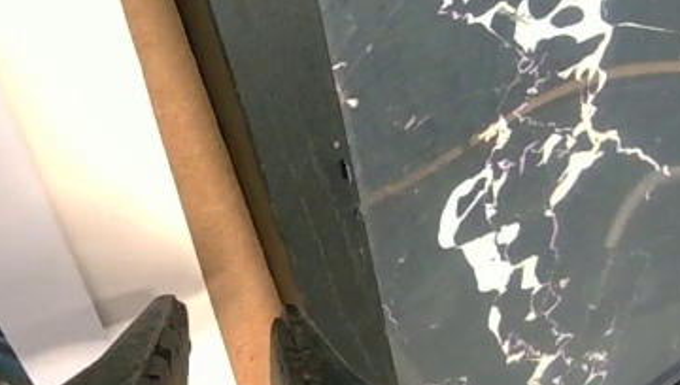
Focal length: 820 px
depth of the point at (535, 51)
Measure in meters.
0.183 m
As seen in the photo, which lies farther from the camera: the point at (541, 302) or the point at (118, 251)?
the point at (541, 302)
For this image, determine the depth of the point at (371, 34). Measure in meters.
0.152 m
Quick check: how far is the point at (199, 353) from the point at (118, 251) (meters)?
0.037 m
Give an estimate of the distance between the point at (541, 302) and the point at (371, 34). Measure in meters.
0.128 m
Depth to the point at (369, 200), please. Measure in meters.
0.177 m
